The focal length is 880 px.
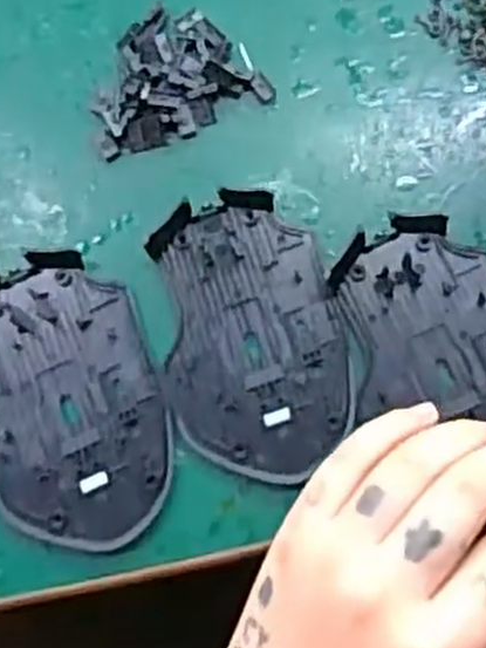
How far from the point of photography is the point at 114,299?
1.241 ft

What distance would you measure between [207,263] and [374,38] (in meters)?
0.129

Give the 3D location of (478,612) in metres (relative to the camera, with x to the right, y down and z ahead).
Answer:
(0.073, 0.087, 0.291)

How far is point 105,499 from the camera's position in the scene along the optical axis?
36.7 centimetres

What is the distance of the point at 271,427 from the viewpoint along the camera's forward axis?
364 millimetres

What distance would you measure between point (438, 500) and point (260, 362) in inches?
3.89

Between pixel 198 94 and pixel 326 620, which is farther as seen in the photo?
pixel 198 94

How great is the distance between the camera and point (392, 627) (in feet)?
0.945

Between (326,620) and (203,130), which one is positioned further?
(203,130)

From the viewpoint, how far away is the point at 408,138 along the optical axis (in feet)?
1.248

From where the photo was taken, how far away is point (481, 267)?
0.369 m

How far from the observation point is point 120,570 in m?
0.367

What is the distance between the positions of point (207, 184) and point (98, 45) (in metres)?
0.086

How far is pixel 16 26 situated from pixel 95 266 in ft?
0.410

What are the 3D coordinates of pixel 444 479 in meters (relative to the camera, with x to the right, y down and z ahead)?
(0.066, 0.050, 0.302)

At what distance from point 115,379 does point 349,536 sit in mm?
120

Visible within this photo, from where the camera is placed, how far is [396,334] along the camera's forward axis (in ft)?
1.204

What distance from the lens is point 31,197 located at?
1.277 ft

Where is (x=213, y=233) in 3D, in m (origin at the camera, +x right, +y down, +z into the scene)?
(-0.012, -0.039, 0.376)

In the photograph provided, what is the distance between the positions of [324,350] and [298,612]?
3.99 inches

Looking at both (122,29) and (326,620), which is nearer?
(326,620)
